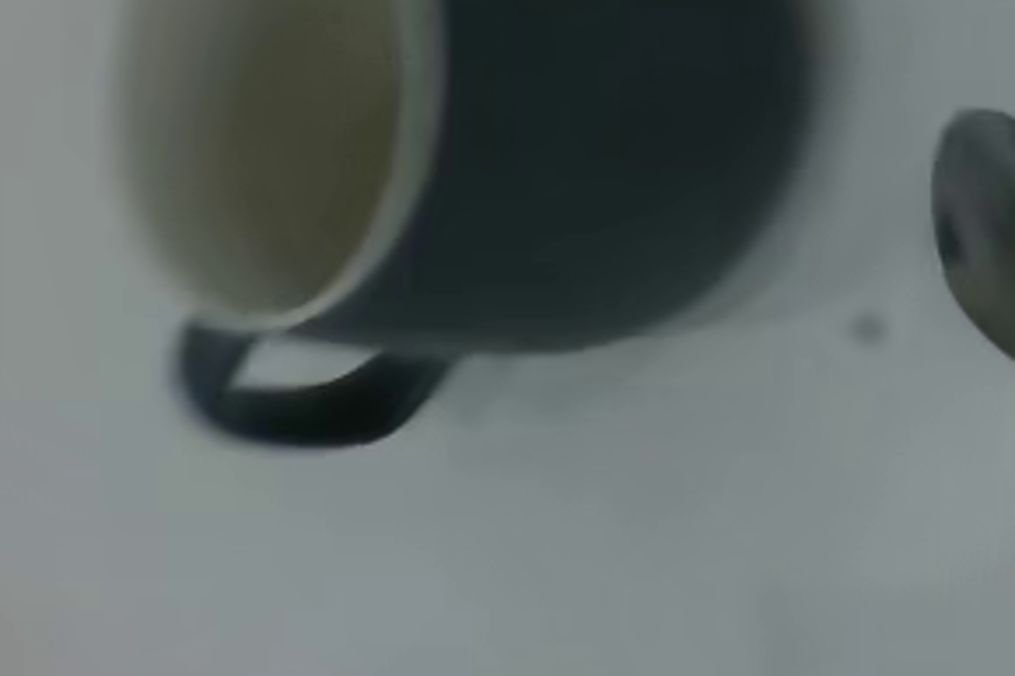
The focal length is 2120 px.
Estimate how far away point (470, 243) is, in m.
0.304
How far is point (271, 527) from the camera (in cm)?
46.0
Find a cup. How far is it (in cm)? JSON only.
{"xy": [470, 57], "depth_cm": 29.2}
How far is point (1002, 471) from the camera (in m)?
0.332
